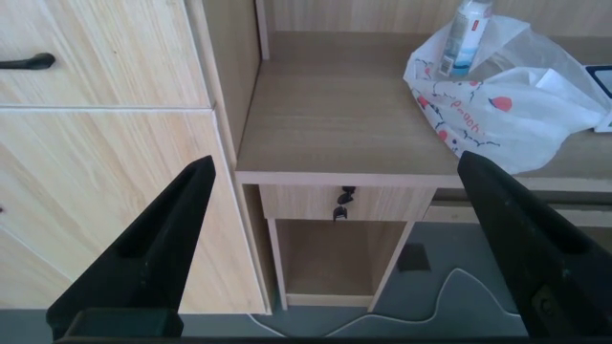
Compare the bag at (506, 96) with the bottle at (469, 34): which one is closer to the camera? the bag
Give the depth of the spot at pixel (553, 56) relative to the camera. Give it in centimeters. roughly 51.0cm
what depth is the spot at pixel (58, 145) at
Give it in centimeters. roughly 42.4cm
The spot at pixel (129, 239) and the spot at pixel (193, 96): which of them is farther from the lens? the spot at pixel (193, 96)
